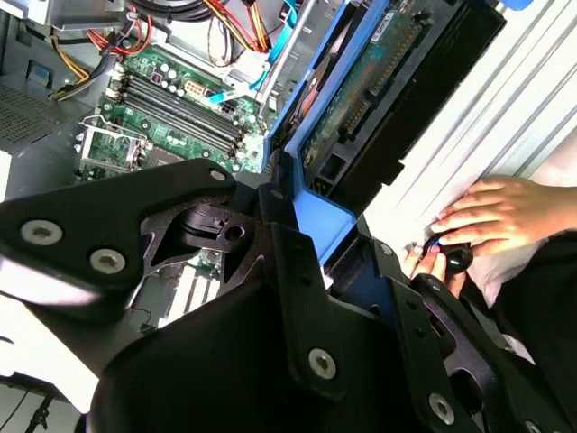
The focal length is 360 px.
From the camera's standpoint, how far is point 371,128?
0.123m

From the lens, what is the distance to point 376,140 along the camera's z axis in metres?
0.124

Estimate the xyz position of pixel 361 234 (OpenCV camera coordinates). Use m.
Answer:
(0.028, 0.008, 0.135)

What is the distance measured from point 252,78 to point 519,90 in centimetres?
31.6

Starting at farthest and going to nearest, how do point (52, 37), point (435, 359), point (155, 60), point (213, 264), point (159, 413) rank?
1. point (213, 264)
2. point (155, 60)
3. point (52, 37)
4. point (435, 359)
5. point (159, 413)

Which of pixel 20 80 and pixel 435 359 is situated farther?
pixel 20 80

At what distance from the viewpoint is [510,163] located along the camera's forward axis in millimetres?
465

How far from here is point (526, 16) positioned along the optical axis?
0.383m

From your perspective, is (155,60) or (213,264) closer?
(155,60)

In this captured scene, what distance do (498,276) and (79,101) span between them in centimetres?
69.3

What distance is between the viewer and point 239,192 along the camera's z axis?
0.118 meters

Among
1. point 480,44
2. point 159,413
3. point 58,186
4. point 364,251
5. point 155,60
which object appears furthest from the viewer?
point 58,186

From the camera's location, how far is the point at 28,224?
0.066 m

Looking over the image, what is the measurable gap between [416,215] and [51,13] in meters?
0.449

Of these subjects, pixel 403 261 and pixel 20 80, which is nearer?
pixel 20 80

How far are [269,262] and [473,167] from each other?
1.505ft

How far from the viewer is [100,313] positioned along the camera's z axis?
6.5 centimetres

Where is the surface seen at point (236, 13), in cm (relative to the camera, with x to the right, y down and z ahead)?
(-5.0, -20.0, 35.2)

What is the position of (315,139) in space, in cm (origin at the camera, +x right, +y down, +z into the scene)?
(1.2, -3.2, 15.0)

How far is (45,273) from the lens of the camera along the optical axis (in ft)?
0.198

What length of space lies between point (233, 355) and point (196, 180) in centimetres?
5.2

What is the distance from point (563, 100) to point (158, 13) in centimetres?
46.3

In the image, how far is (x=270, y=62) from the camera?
12.93 inches
